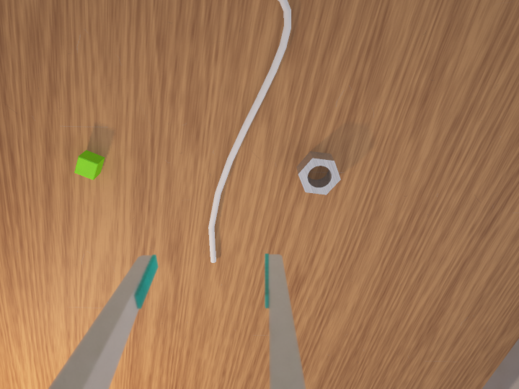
> Relative to the gripper, is the nut at x=322, y=182 on the left?
no
> How deep is the block at x=89, y=165 relative to the fingertips, in the gripper's pointing direction in cm? Leave out the unit.
23.0
> Estimate the left/right move needed to align the gripper with the block at x=89, y=165. In cm, please. Leave out the unit. Count right as positive.
-15.8
> How far would my fingertips travel in a straight line to get to pixel x=487, y=186 in cm? Leave out the unit.
37.6
> how much up/down does the arm need to go, in the tool frame, to face pixel x=180, y=323 straight on
In cm, please. Leave out the unit. Positive means down.
29.9
> Is pixel x=205, y=96 positioned to the left or right of the gripper in this frame?
left
> Is the nut at x=322, y=182 beyond where the jaws end up after a 50 cm advance along their pointing direction?
no
> how much left or right till im lined up with pixel x=180, y=323
In cm, please. Leave out the unit. Positive means right.
-9.3
